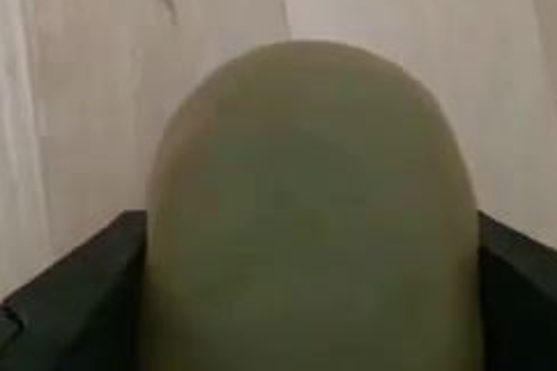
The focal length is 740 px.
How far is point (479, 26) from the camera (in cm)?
14.0
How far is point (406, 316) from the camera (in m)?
0.084
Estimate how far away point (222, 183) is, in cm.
8.8
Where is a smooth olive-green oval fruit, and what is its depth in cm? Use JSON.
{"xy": [314, 351], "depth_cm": 8.2}
